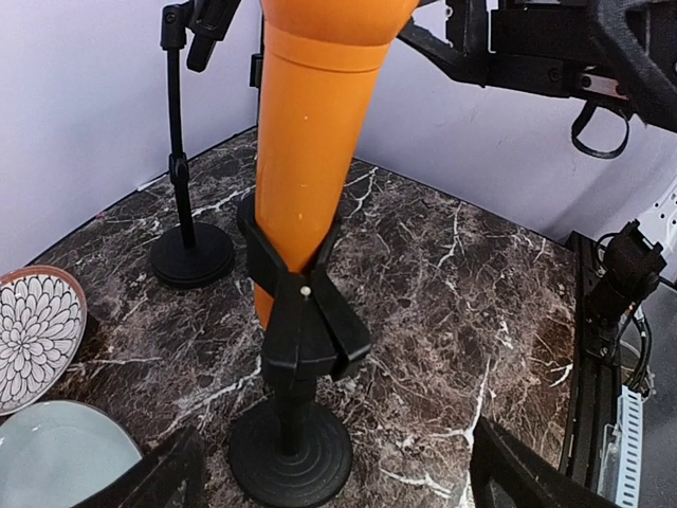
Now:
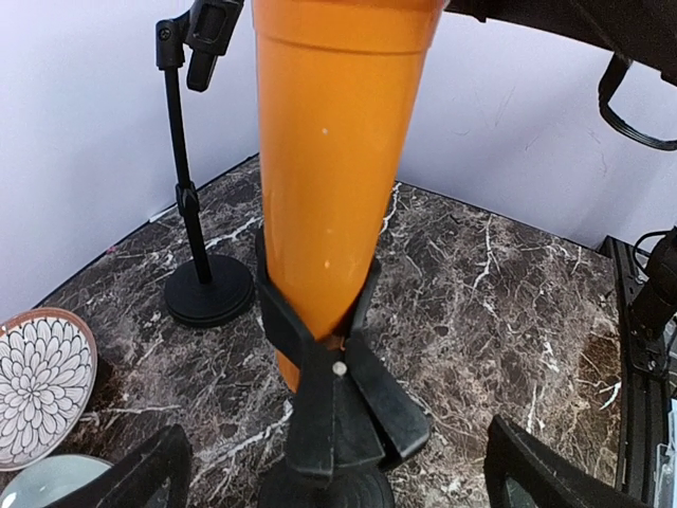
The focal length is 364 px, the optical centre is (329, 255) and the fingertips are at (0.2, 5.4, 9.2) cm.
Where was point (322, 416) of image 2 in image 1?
[290, 323]
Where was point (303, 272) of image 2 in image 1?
[282, 218]
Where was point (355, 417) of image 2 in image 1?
[315, 327]
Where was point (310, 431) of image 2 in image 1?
[280, 334]
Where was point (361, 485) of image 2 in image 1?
[322, 432]
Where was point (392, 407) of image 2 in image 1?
[344, 321]
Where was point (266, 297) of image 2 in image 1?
[252, 236]
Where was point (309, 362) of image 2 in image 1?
[283, 284]
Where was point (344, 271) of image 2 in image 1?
[313, 220]
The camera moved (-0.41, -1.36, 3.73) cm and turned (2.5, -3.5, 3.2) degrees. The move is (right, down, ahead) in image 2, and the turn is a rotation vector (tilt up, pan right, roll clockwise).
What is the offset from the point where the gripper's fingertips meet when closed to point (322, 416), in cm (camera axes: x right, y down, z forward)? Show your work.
Same point in image 1: (290, 323)
Lens distortion: too large to triangulate
Depth ~ 8.8 cm
Right of the camera ~ -0.2 cm
Down from the camera ~ 4.2 cm
From the fingertips = (right, down, depth) - fingertips = (-0.2, 4.2, 8.8) - (0.2, 5.4, 9.2) = (-0.4, -1.2, -0.4) cm
If I closed now, would that point be between the fingertips? maybe
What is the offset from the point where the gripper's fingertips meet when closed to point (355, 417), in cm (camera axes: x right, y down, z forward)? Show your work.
Same point in image 1: (315, 327)
Lens distortion: too large to triangulate
Depth ~ 9.1 cm
Right of the camera ~ 0.7 cm
Down from the camera ~ 4.4 cm
From the fingertips = (right, down, depth) - fingertips = (0.7, 4.4, 9.1) - (0.2, 5.4, 9.2) = (0.5, -1.0, -0.1) cm
If I closed now, would that point be between the fingertips? yes
